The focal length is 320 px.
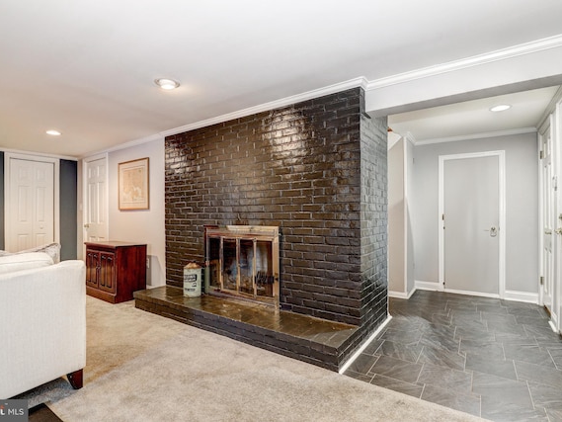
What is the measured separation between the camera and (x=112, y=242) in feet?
14.8

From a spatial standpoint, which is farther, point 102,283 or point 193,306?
point 102,283

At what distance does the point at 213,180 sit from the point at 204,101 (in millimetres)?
889

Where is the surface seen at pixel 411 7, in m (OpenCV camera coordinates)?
(0.68, -1.07, 1.68)

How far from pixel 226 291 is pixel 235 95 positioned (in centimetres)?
201

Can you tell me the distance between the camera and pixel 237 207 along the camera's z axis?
338 cm

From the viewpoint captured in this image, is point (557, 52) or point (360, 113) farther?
point (360, 113)

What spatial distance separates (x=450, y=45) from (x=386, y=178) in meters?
1.40

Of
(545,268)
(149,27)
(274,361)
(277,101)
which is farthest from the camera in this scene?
(545,268)

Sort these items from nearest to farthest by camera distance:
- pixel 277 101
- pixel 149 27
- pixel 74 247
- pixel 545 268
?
pixel 149 27, pixel 277 101, pixel 545 268, pixel 74 247

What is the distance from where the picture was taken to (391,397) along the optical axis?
1948 millimetres

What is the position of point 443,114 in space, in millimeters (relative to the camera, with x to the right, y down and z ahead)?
(1758, -1046, 3467)

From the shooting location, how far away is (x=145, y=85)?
8.66ft

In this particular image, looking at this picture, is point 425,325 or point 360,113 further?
point 425,325

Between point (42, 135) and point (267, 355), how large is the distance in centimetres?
414

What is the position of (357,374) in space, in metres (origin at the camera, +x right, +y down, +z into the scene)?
(0.53, 1.14, 2.24)

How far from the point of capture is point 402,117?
3.59 m

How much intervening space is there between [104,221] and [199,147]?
2526 millimetres

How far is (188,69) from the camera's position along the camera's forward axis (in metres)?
2.39

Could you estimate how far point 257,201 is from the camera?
321 cm

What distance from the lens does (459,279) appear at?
4454 millimetres

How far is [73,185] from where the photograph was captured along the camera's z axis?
5.77 metres

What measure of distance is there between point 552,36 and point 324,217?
1.87 m
